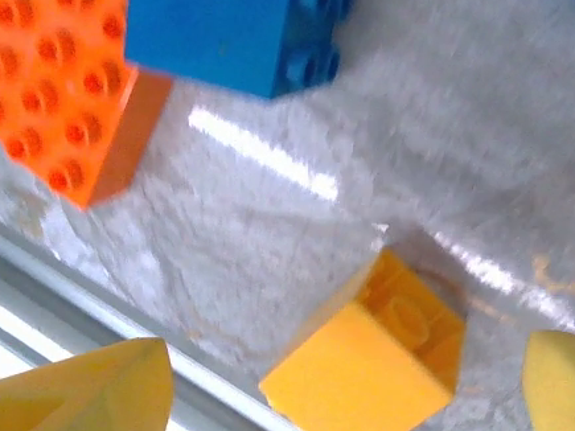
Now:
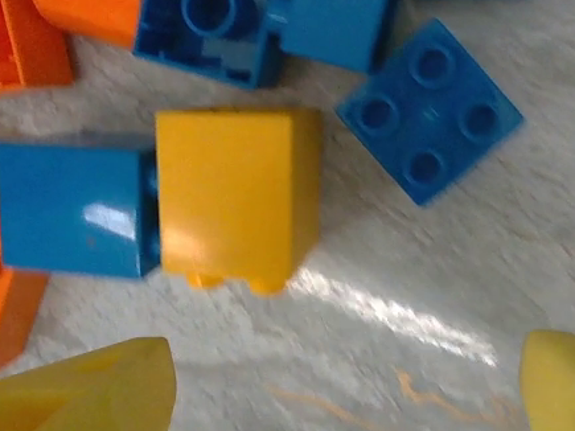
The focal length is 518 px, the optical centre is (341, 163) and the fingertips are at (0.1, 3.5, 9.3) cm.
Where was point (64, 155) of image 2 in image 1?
out of view
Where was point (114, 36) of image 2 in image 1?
out of view
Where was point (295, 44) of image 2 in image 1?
out of view
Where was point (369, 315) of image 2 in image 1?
[511, 182]
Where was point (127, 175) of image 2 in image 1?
out of view
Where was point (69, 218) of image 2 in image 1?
[205, 18]
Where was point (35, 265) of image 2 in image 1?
[160, 66]
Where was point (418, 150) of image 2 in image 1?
out of view
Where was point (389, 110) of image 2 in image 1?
out of view
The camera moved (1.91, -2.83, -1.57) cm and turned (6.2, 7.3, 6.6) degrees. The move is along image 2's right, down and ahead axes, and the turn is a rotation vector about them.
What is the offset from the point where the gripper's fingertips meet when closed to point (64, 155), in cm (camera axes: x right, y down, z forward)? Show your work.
Match in image 1: out of view, so can't triangulate
Estimated depth ≈ 12.1 cm
Right of the camera = (x - centre x) × depth / focal length = (64 - 341) × 12.1 / 518 = -6.5 cm
Down from the camera = (y - centre y) × depth / focal length = (155 - 163) × 12.1 / 518 = -0.2 cm
From the fingertips = (right, down, depth) - fingertips = (-6.5, -0.2, 12.1) - (0.1, 3.5, 9.3) = (-6.6, -3.7, 2.8) cm
Would the fingertips close on that exact spot? no
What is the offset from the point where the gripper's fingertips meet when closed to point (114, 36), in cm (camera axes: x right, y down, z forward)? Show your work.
Match in image 1: out of view, so can't triangulate
Estimated depth ≈ 13.1 cm
Right of the camera = (x - centre x) × depth / focal length = (114 - 341) × 13.1 / 518 = -5.7 cm
Down from the camera = (y - centre y) × depth / focal length = (36 - 163) × 13.1 / 518 = -3.2 cm
From the fingertips = (right, down, depth) - fingertips = (-5.7, -3.2, 13.1) - (0.1, 3.5, 9.3) = (-5.8, -6.7, 3.8) cm
Would the fingertips close on that exact spot? no
